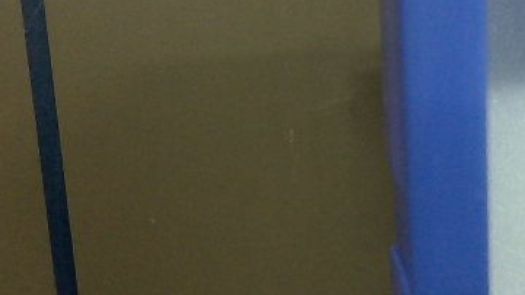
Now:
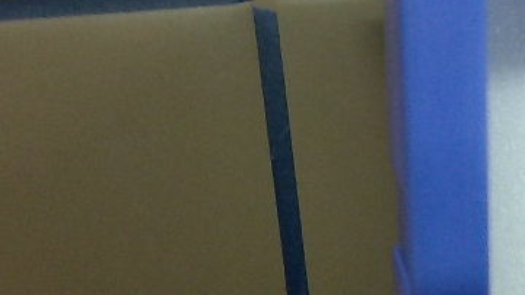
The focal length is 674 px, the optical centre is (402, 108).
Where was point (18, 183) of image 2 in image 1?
out of view
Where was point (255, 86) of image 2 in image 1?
out of view
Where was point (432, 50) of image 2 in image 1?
moved
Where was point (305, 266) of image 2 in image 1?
[59, 145]
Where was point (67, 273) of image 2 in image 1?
out of view
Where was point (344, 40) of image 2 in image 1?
out of view
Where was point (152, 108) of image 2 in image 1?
out of view
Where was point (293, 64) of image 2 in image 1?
out of view
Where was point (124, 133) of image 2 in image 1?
out of view
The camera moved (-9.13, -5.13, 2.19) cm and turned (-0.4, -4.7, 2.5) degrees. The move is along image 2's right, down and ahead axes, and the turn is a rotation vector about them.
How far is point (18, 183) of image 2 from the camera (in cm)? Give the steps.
Same point in image 1: out of view, so can't triangulate
Estimated depth ≈ 29.7 cm
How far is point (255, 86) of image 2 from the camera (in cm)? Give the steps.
Same point in image 1: out of view, so can't triangulate
Estimated depth ≈ 29.6 cm
